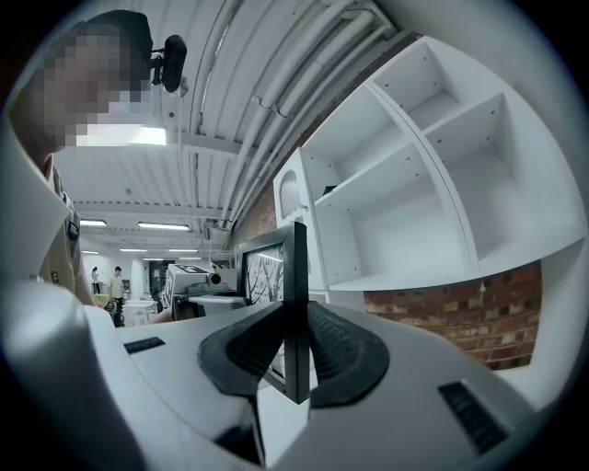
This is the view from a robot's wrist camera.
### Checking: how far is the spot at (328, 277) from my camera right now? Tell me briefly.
From the lens, the spot at (328, 277) is about 0.468m away.

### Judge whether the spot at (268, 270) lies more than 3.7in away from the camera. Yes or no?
Yes.

